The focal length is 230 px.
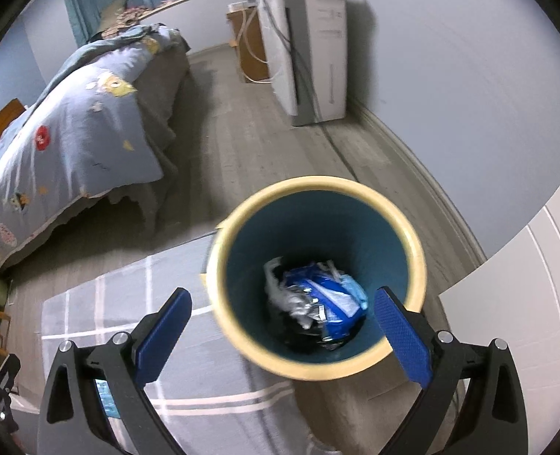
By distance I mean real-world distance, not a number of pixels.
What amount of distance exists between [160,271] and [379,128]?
794mm

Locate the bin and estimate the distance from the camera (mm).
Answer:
(226,242), 280 mm

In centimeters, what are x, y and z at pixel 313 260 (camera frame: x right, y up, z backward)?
(6.9, -6.7, -45.3)

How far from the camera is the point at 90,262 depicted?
24.23 inches

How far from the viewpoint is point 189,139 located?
0.91 meters

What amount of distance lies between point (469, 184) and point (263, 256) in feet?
1.66

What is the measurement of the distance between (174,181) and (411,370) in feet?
2.81

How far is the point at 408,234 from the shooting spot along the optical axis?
0.25 meters

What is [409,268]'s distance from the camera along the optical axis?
237mm

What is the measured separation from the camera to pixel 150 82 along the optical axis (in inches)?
26.63

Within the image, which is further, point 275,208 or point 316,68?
point 316,68

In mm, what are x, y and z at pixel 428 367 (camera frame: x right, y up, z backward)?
(50, -47, -53)

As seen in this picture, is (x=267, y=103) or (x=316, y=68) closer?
(x=316, y=68)

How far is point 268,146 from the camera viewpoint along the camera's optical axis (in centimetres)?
79.5

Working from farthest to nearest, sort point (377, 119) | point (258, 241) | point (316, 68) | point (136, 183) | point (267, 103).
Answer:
point (267, 103) > point (377, 119) > point (316, 68) > point (136, 183) > point (258, 241)

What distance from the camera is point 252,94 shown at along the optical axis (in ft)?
3.56

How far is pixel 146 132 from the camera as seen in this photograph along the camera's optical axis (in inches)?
24.19

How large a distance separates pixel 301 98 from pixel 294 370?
83.0 centimetres
